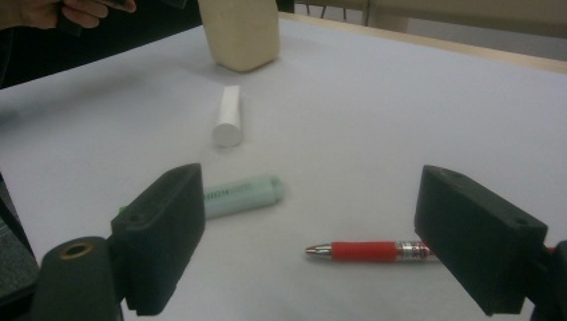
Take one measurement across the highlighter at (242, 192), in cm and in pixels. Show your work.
Actual span ≈ 2.1 cm
Edge pixels: (240, 181), (246, 208)
Span in the image = sqrt((246 - 240)^2 + (208 - 181)^2) = 28 px
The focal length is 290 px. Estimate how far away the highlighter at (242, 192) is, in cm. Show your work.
Depth = focal length * actual span / span in the image = 290 * 2.1 / 28 = 21.8 cm
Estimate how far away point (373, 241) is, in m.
0.192
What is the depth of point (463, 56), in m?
0.393
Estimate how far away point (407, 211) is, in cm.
20.8
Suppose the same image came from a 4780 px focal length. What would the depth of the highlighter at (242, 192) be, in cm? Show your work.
Depth = focal length * actual span / span in the image = 4780 * 2.1 / 28 = 358.5 cm
